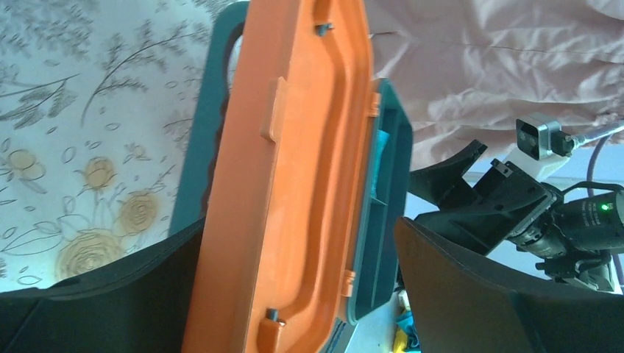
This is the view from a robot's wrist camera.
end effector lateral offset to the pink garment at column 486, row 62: right by 0.240 m
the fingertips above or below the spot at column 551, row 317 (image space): above
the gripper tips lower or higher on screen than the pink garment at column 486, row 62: lower
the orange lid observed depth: 0.165 m
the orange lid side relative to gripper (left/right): left
